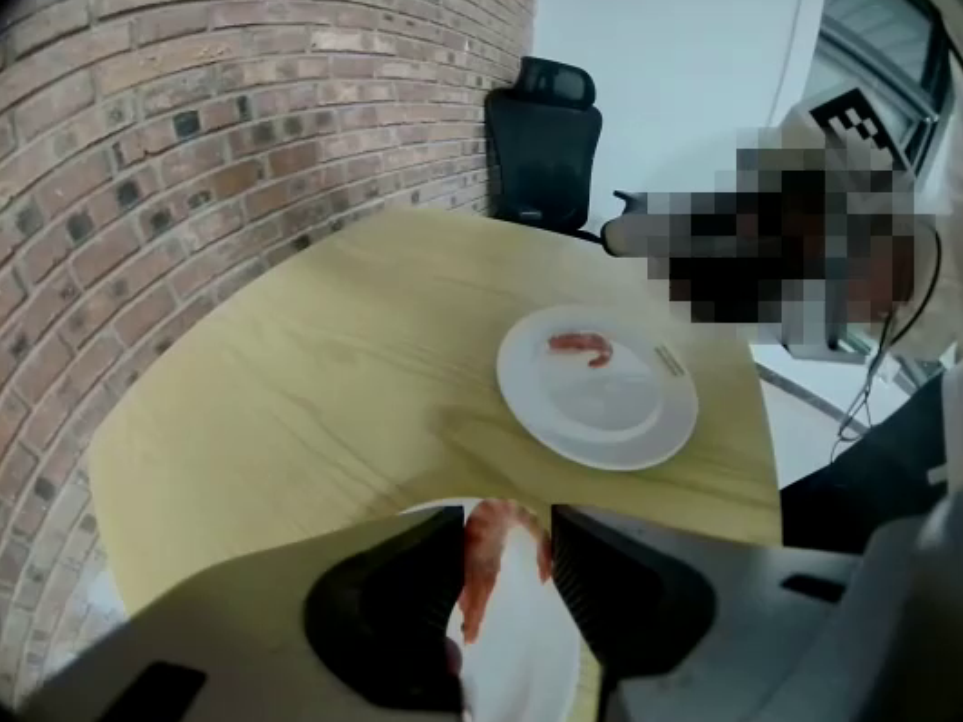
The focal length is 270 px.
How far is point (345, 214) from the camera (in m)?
0.548
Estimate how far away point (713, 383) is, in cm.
21.2
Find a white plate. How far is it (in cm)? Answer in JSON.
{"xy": [622, 414], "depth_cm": 18.4}
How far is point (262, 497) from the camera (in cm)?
13.0
